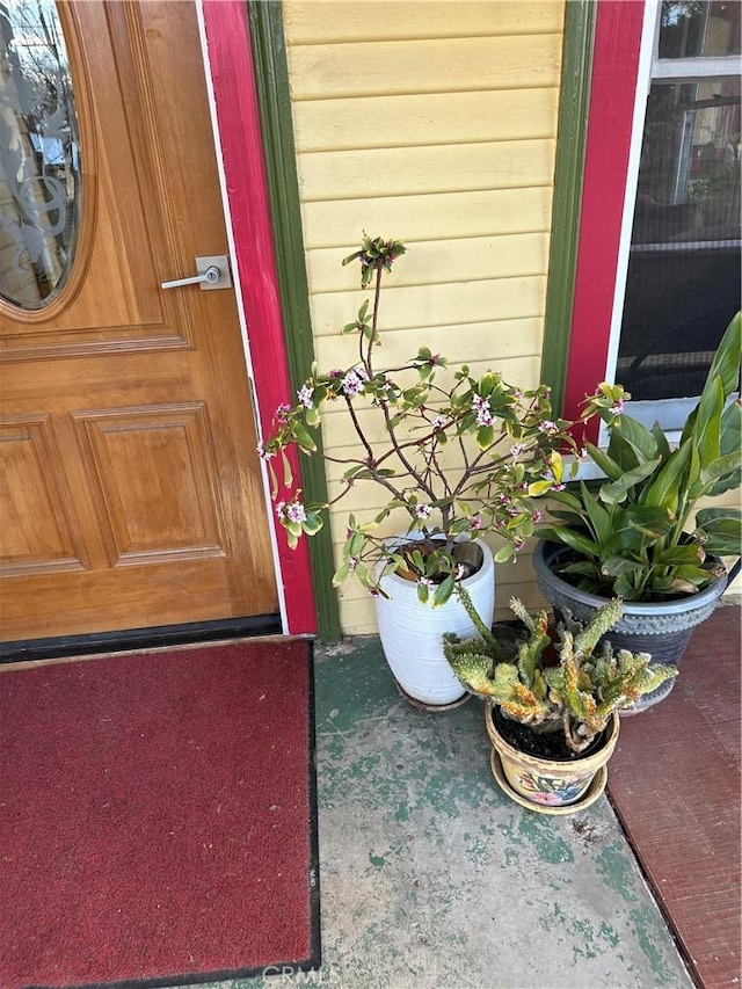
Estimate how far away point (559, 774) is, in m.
1.521
